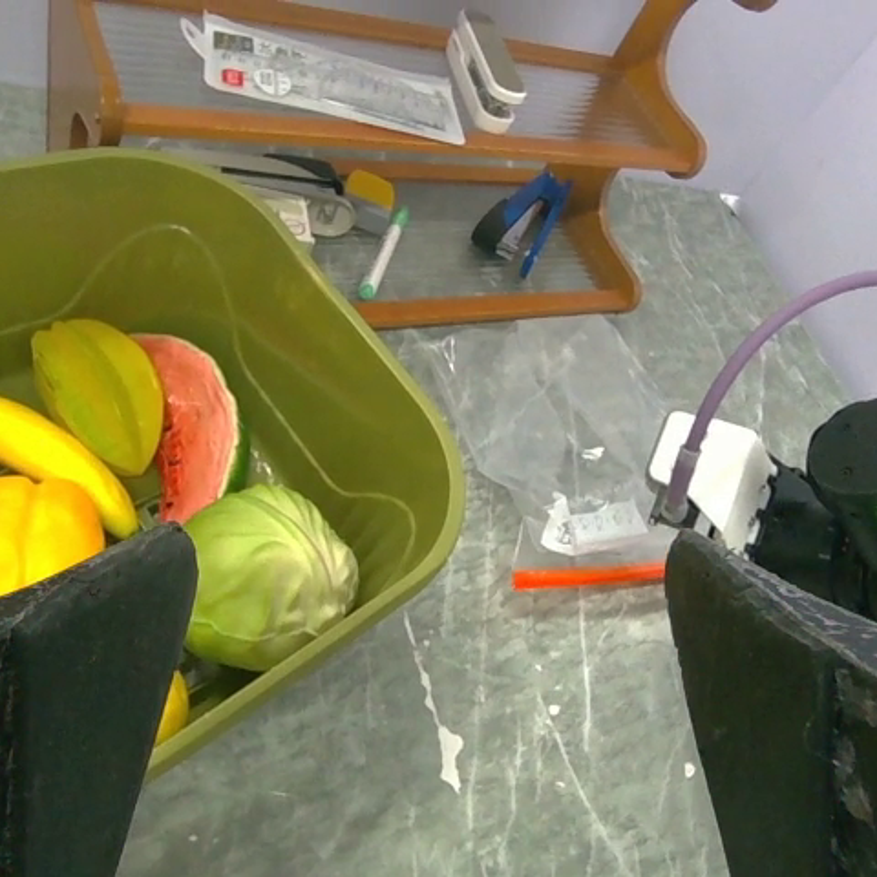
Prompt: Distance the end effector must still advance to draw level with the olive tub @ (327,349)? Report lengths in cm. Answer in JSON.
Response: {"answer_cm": 22.7}

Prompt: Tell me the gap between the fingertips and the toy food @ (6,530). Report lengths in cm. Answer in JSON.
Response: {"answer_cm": 28.7}

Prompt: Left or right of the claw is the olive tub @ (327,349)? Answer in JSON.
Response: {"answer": "left"}

